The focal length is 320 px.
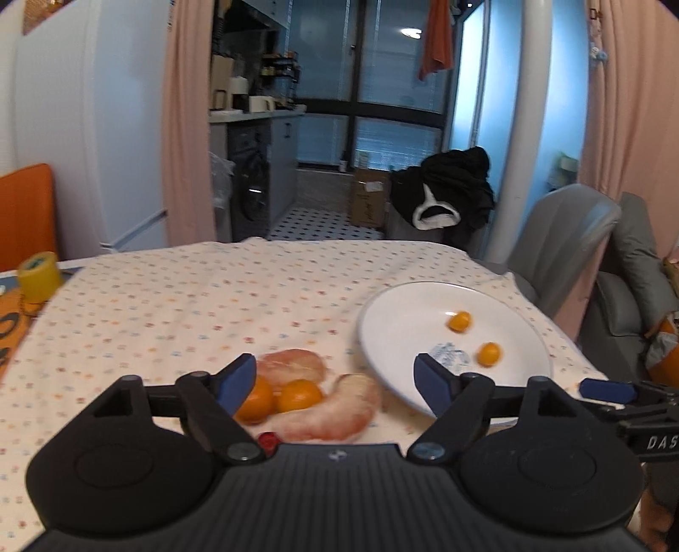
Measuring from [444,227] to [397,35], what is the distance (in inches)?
79.90

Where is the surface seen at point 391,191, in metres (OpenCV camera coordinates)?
(0.211, -0.360, 1.177)

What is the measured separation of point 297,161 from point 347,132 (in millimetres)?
513

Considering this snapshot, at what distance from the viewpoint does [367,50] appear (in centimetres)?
211.9

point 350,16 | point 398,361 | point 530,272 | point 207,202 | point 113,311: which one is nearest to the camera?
point 398,361

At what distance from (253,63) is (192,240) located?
197.2 centimetres

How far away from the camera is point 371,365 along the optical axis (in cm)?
25.1

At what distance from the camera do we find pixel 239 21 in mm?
1440

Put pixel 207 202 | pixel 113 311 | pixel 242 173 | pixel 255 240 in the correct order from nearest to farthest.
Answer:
1. pixel 113 311
2. pixel 255 240
3. pixel 207 202
4. pixel 242 173

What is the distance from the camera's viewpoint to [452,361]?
12.07 inches

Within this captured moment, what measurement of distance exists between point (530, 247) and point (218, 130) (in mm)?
1491

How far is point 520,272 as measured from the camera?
1133mm

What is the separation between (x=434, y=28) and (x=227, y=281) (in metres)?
2.066

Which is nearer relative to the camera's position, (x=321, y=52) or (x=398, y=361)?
(x=398, y=361)

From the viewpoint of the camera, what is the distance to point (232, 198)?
158.2cm

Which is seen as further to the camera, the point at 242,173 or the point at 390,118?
the point at 390,118

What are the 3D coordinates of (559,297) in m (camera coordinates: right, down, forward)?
(0.722, 0.043, 0.843)

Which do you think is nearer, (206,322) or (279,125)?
(206,322)

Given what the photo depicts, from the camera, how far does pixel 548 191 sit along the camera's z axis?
3.518ft

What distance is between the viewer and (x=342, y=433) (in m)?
0.213

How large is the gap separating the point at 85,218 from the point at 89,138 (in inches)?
9.88

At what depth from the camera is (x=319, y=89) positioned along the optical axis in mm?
2391

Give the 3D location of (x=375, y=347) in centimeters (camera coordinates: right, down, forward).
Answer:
(3.5, 5.7, 28.1)
